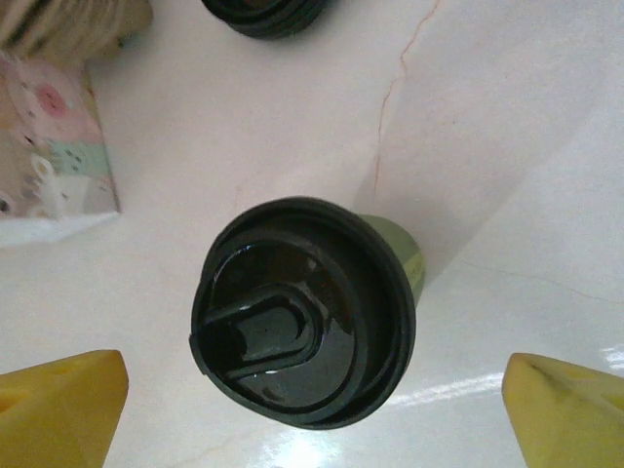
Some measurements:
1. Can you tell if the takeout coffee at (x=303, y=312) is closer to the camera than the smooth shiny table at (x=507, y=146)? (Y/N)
Y
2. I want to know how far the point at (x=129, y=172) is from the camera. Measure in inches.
Depth: 13.1 in.
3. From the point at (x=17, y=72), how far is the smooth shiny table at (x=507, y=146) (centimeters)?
Looks like 35.1 cm.
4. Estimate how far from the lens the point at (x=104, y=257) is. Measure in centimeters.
Estimated at 36.0 cm.
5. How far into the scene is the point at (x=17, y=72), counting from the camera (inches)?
Looks like 11.5 in.
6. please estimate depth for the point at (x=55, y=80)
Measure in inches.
12.5 in or so.
